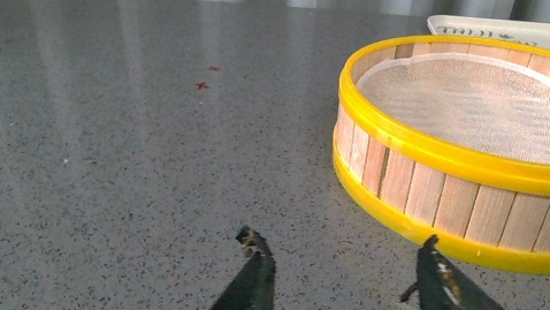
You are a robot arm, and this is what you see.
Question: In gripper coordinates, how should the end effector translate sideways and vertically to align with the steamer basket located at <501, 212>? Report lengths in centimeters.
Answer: Move the gripper 9.5 cm right and 7.0 cm down.

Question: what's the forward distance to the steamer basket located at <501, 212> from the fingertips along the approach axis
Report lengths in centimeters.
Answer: Approximately 11.5 cm.

